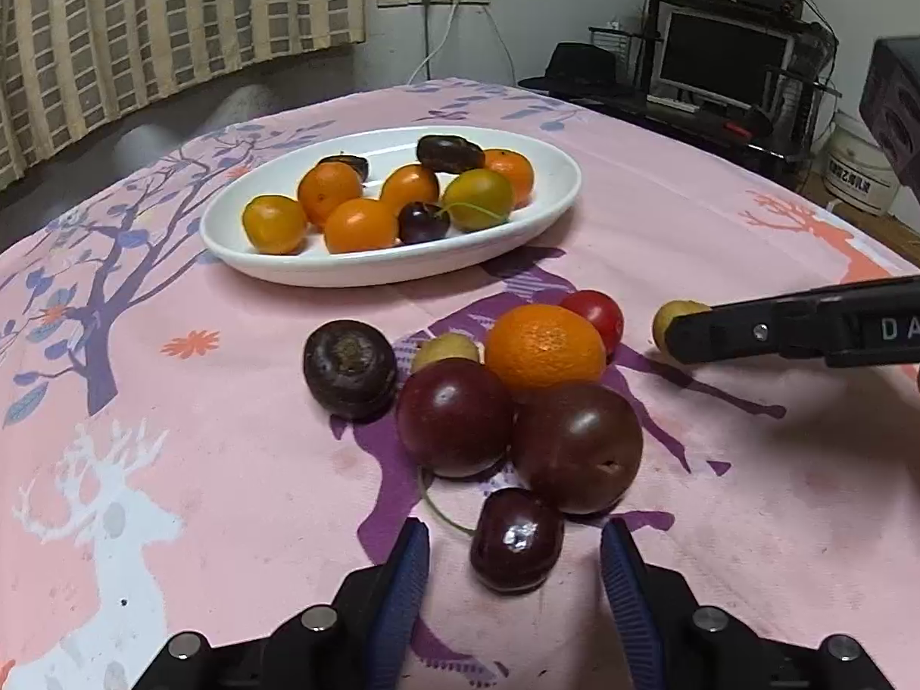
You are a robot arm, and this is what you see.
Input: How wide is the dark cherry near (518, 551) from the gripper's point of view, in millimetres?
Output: 24 mm
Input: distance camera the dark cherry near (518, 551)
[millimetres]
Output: 121 mm
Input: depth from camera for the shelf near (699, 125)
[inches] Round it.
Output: 34 in
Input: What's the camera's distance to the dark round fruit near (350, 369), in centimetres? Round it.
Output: 16 cm
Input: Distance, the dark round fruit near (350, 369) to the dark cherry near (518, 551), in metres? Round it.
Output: 0.09 m
